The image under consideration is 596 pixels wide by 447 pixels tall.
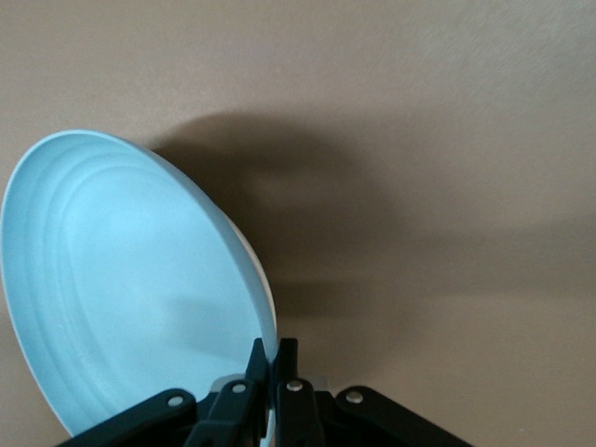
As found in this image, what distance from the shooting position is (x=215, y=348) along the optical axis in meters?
0.205

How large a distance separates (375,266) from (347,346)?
0.063m

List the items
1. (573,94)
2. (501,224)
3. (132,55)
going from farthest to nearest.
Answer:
(132,55) > (501,224) > (573,94)

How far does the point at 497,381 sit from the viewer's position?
22.6 centimetres

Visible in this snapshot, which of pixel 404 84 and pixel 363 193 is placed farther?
pixel 363 193

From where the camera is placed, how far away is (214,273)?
196mm

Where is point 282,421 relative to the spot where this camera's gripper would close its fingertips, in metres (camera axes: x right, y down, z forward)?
(0.006, -0.008, -0.070)

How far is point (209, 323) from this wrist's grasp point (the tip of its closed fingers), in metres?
0.058

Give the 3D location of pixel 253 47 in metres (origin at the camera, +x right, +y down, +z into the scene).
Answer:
(-0.026, -0.097, 0.196)

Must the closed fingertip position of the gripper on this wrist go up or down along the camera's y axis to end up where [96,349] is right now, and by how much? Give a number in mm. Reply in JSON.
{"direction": "down", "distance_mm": 21}

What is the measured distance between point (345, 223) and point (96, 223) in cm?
14.6

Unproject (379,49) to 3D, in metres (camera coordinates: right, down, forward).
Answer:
(0.040, -0.089, 0.181)

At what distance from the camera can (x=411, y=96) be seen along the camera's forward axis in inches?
7.27

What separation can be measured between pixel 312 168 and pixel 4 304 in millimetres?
300

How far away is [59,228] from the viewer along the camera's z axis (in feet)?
0.690

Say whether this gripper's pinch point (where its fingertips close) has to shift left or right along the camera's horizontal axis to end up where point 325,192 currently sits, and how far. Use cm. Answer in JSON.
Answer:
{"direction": "right", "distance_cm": 2.6}

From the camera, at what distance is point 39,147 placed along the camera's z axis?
17.5 centimetres

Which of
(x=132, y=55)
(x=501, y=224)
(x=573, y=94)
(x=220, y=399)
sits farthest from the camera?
(x=132, y=55)

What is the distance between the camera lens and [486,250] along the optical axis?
0.201 meters

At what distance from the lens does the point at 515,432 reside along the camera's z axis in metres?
0.235

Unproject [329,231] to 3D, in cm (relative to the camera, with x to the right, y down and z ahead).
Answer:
(1.7, 0.4, 21.9)

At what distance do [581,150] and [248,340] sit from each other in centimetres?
19.3

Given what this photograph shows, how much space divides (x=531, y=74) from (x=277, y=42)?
127mm

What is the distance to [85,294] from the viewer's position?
9.00 inches

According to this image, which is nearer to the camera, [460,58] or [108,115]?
[460,58]

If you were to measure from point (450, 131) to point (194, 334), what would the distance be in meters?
0.181

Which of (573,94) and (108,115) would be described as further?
(108,115)
